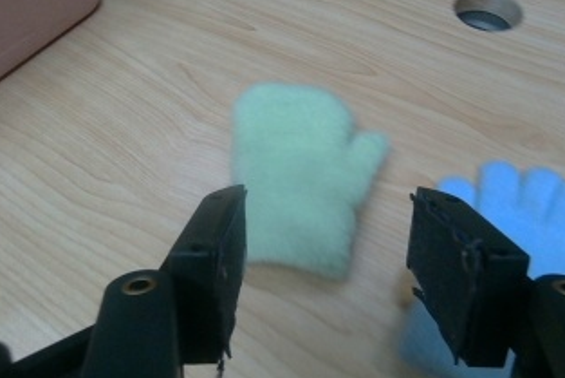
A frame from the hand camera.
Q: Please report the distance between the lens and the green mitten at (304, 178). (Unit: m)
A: around 0.199m
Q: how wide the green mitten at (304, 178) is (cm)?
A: around 7.4cm
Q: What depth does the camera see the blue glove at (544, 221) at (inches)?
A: around 7.5in
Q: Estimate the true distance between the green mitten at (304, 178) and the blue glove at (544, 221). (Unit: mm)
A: around 120mm
